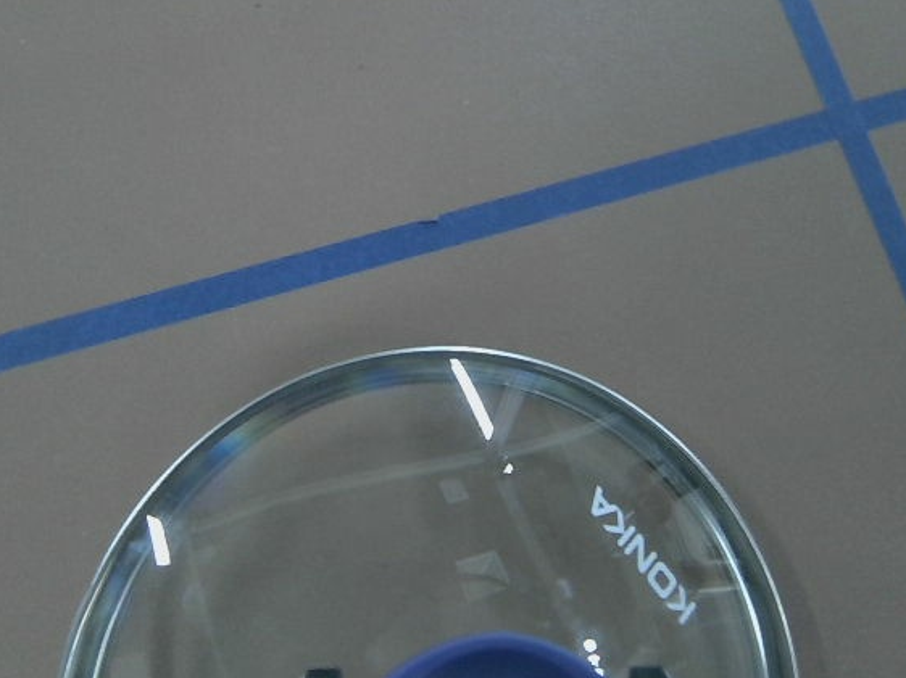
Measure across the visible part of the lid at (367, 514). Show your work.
Actual size ≈ 16.1 cm
Endpoints: (132, 514), (737, 514)
Size in pixels = 737 - 132 = 605 px
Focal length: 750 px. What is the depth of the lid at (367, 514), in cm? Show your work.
Depth = focal length · actual size / size in pixels = 750 · 16.1 / 605 = 20.0 cm
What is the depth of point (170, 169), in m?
0.217
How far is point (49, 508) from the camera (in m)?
0.198
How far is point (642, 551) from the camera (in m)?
0.202
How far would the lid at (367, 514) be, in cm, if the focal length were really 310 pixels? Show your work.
Depth = focal length · actual size / size in pixels = 310 · 16.1 / 605 = 8.2 cm
